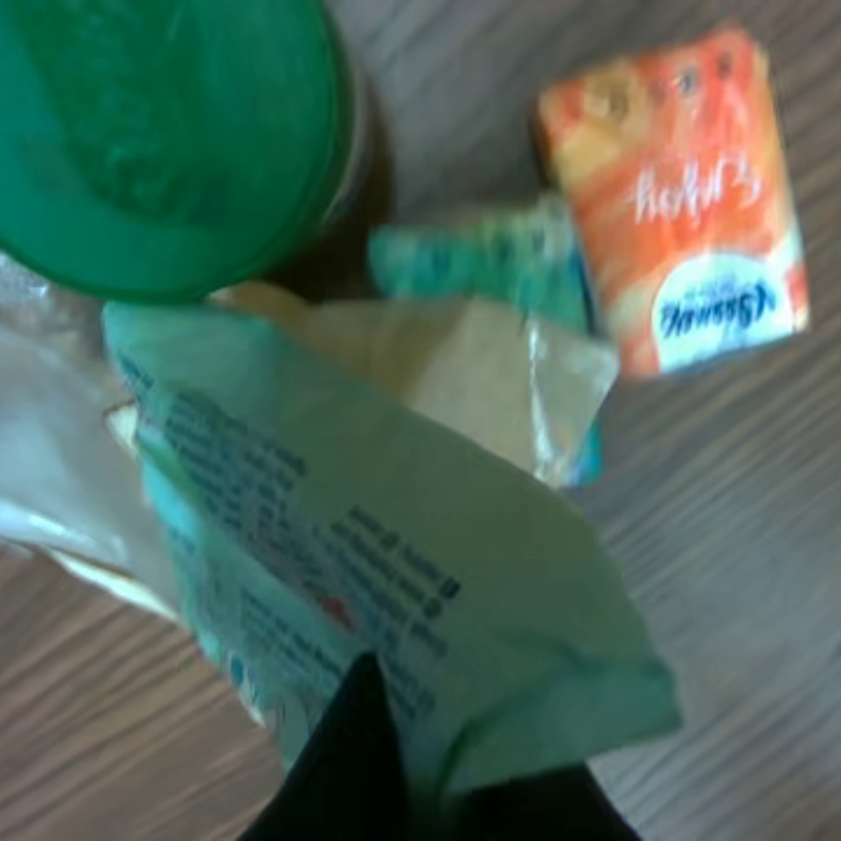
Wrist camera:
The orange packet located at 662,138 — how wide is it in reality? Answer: Approximately 50 millimetres.
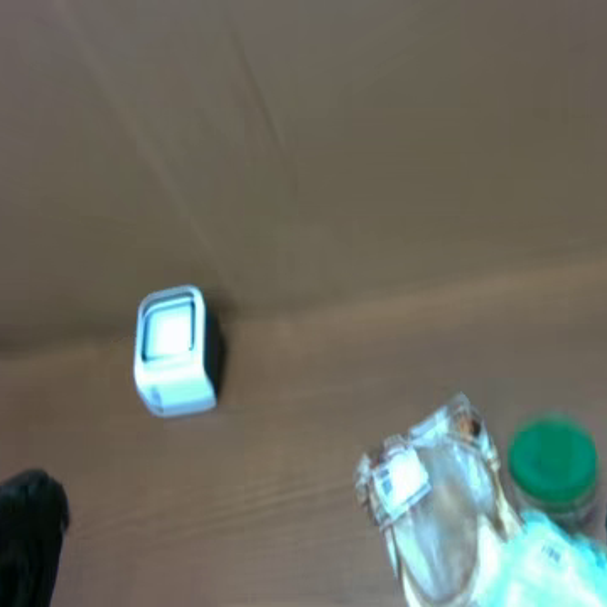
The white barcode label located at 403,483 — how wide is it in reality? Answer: Approximately 50 millimetres.
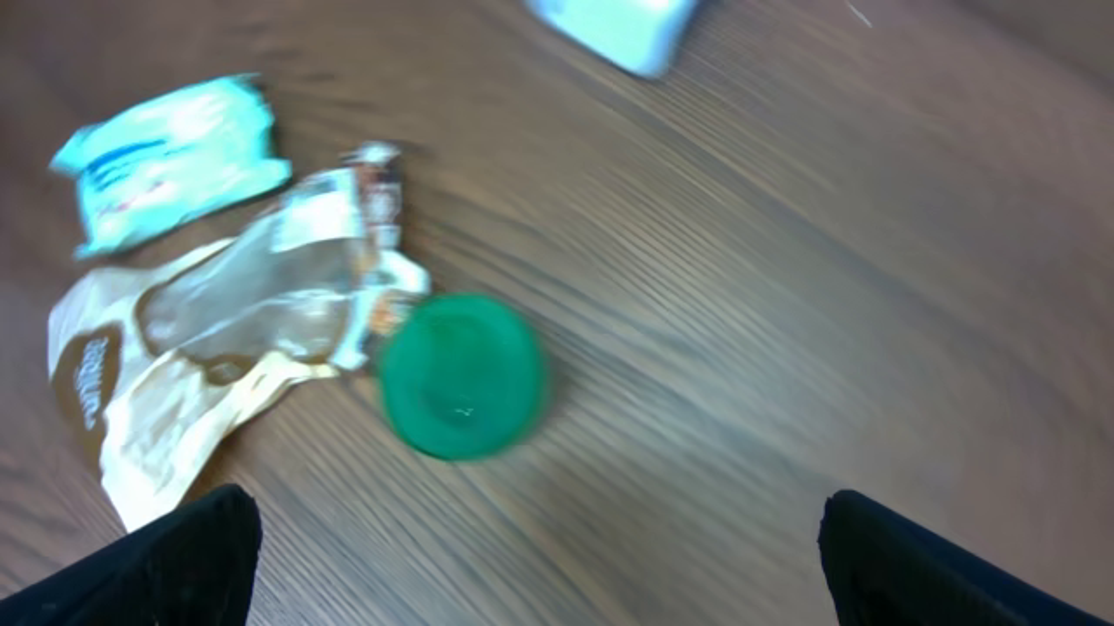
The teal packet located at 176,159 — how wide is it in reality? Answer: Approximately 68 millimetres.
